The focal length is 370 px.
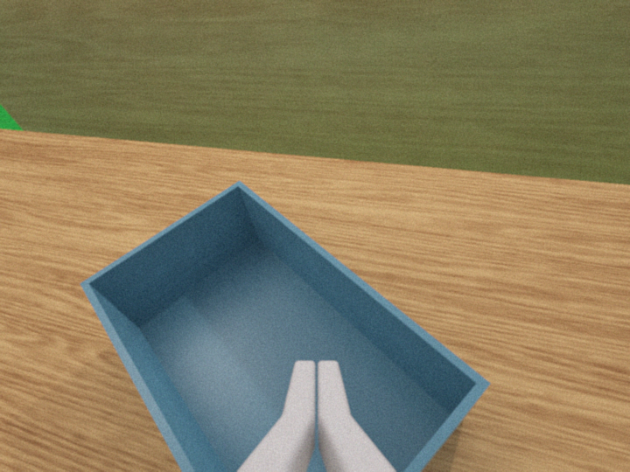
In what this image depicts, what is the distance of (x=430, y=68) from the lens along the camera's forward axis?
57.3cm

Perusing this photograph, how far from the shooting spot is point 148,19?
64.3cm

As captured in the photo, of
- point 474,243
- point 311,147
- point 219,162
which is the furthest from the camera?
point 311,147

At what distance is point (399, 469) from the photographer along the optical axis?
0.203 metres

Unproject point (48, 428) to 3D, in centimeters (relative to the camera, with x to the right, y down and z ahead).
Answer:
(-17.4, 12.6, 24.3)

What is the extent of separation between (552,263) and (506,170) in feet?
1.509

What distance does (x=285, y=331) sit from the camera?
262 mm

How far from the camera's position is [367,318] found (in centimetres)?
22.7

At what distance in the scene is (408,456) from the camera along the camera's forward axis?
206 mm

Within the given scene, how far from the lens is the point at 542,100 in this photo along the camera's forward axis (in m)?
0.563

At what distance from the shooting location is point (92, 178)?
40.8cm

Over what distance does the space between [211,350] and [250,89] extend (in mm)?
564

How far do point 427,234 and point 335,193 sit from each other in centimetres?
9.3

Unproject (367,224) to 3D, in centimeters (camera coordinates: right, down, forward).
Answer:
(4.5, -1.0, 31.8)

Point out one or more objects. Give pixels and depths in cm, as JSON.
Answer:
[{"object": "bin", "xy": [246, 330], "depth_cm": 26.6}]

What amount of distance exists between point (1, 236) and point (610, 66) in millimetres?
759

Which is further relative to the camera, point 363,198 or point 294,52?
point 294,52

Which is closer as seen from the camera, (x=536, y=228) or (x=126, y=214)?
(x=536, y=228)
